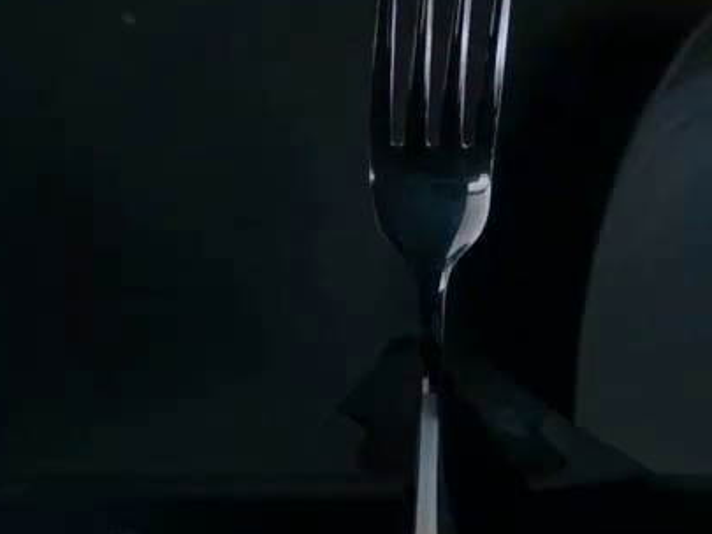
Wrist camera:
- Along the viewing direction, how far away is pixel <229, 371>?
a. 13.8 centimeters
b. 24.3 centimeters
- a
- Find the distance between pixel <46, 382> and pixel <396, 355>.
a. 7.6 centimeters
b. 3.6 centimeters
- a
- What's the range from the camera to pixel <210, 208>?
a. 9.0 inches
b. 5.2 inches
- b
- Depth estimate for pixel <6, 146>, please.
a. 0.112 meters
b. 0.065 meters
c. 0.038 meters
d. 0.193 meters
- a
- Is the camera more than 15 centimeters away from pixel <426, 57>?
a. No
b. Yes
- a
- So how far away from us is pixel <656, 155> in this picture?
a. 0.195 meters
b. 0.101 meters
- a
